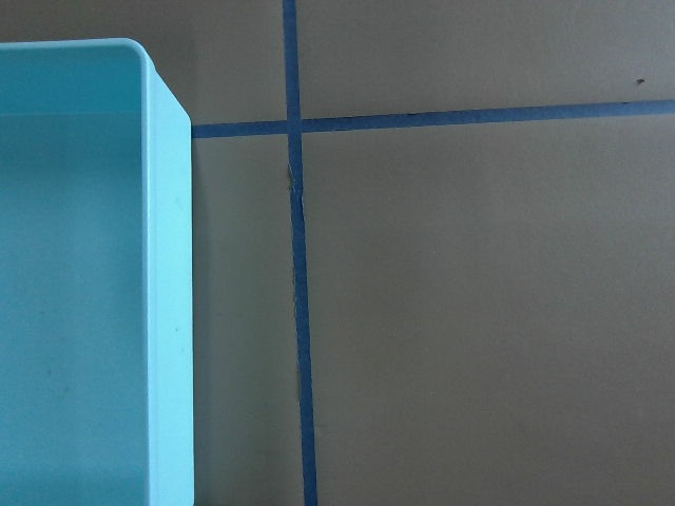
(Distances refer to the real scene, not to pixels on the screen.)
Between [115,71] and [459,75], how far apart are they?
23.9cm

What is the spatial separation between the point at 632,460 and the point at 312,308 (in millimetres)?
264

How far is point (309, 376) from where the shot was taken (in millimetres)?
368

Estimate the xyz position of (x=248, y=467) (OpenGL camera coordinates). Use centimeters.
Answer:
(-6.8, -16.3, -36.8)

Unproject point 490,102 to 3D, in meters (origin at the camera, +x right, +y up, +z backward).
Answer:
(0.115, 0.112, -0.368)

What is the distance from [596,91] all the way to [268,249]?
0.275 metres

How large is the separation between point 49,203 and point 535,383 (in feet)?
1.282

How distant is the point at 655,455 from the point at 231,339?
1.077 feet

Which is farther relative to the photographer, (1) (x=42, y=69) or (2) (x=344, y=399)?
(2) (x=344, y=399)

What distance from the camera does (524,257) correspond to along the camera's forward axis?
0.366 m

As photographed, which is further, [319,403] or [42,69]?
[319,403]

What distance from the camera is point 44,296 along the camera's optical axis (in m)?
0.369

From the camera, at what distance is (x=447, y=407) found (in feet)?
1.198

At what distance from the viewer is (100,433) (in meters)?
0.366

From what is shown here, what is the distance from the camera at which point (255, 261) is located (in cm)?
37.0

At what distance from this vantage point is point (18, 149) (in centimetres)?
37.1

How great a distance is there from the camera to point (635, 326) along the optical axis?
363 millimetres

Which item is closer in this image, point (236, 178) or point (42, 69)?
point (42, 69)

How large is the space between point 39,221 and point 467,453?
0.367 metres

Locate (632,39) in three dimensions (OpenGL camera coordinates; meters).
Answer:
(0.222, 0.160, -0.367)

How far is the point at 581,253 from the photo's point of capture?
365 millimetres
